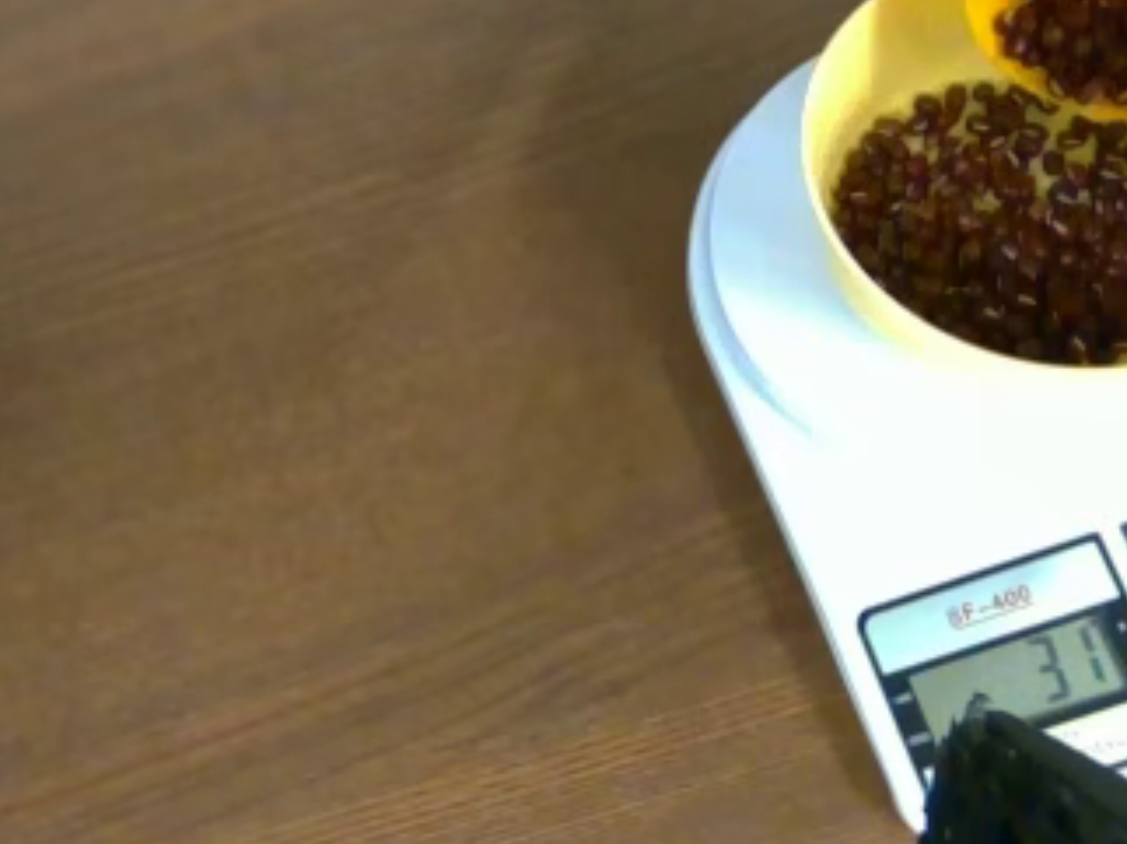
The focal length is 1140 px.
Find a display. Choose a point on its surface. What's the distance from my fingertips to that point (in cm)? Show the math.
Where the fingertips would meet: at (410, 762), depth ≈ 9.5 cm
Display: at (1055, 670), depth ≈ 29.2 cm
Ahead = object depth − fingertip depth = 29.2 − 9.5 = 19.7 cm
Right of the fingertips ≈ 16.5 cm
Down from the fingertips ≈ 4.7 cm
Total distance = √(ahead² + right² + down²) = √(19.7² + 16.5² + 4.7²) = 26.1 cm
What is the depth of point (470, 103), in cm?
40.8
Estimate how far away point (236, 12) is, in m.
0.442
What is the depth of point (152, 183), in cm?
41.9
